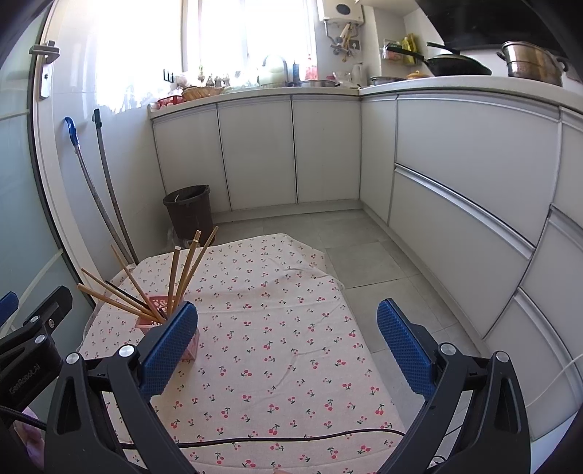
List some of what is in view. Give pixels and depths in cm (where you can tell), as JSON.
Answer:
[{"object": "bin", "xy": [190, 208], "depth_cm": 100.2}, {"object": "wok", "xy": [456, 66]}, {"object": "cabinets", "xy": [328, 146], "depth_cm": 119.0}, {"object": "chopsticks", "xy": [186, 271], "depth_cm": 31.1}, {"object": "steel pot", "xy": [532, 62]}, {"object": "dark cable", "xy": [277, 439]}]

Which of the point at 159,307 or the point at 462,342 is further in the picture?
the point at 462,342

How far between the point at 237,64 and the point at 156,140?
953 millimetres

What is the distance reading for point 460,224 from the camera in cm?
54.8

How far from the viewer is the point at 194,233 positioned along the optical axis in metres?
1.075

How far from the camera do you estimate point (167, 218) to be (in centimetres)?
120.5

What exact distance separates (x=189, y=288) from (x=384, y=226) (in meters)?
1.015

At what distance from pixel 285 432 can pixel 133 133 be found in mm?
1243

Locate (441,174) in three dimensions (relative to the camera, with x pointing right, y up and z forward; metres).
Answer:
(0.514, 0.222, 0.599)

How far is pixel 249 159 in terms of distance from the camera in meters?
1.185

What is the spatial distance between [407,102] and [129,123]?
1237 millimetres

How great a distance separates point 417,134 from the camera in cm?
67.6

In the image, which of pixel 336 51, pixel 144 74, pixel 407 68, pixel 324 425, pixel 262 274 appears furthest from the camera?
pixel 336 51

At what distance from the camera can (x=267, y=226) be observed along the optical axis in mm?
1321

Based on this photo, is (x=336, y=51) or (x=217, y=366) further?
(x=336, y=51)

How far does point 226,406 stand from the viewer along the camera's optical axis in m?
0.259

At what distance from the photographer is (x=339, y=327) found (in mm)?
383

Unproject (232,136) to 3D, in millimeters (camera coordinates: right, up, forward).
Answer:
(-300, 570, 1104)
